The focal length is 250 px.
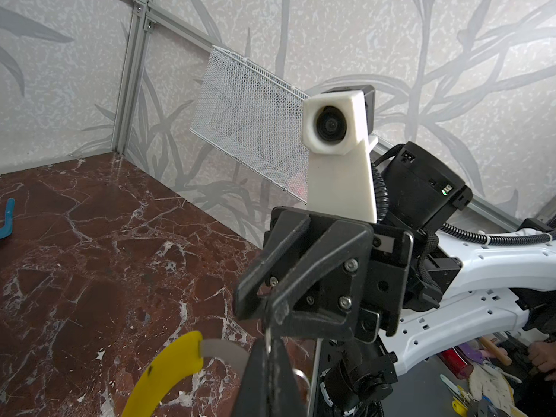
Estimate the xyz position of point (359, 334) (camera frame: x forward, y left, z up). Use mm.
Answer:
(159, -51, -74)

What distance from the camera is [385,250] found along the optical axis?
16.3 centimetres

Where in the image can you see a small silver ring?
[299, 374]

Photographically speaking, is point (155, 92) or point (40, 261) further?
point (155, 92)

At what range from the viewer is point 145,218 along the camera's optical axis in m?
0.570

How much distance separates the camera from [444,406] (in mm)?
566

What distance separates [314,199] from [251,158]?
47.3 centimetres

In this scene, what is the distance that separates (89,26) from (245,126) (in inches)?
15.40

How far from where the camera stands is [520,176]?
1.808 feet

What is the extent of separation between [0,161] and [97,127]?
224 mm

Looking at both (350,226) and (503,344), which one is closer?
(350,226)

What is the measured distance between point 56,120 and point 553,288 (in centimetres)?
93.5

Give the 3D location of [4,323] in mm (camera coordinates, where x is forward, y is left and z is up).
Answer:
(308, 353, -138)

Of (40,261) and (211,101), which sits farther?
(211,101)

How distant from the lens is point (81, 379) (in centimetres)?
30.4

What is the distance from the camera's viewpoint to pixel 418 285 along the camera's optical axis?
0.244 meters

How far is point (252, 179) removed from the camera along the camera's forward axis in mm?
706

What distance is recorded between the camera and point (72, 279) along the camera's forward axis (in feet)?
1.279
